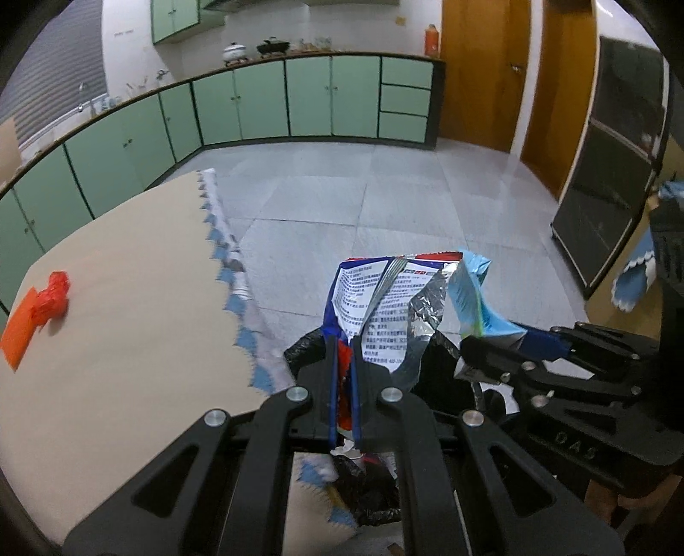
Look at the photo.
Operator: Looking at this photo, is the wrapper at (x=385, y=308) or the brown door at (x=479, y=73) farther from where the picture was taken?
Robot: The brown door
Operator: how far away is the spot at pixel (x=162, y=431) from the camera in this shot
Measure in metres. Round it.
Robot: 0.13 meters
Operator: Estimate depth: the table at (x=128, y=308). Measure in metres. Round it.
Robot: 0.20 meters
